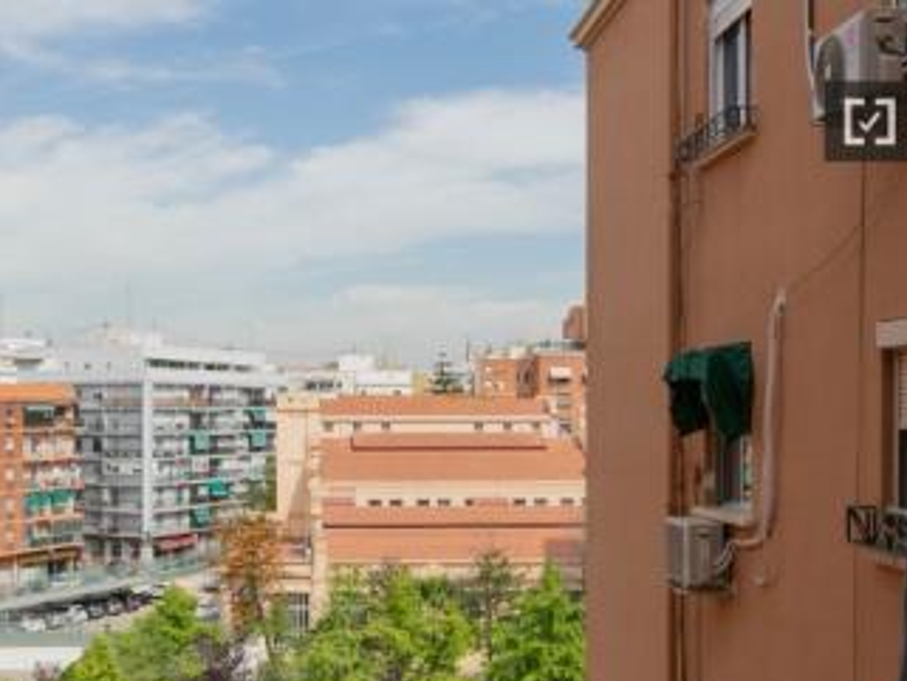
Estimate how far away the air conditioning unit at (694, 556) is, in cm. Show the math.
Edge pixels: (696, 515), (696, 590)
Real span ≈ 33.1 cm
Apparent span = 590 - 515 = 75 px
Focal length ≈ 1270 px
Distance from the camera = focal length × real span / apparent span = 1270 × 33.1 / 75 = 560.5 cm
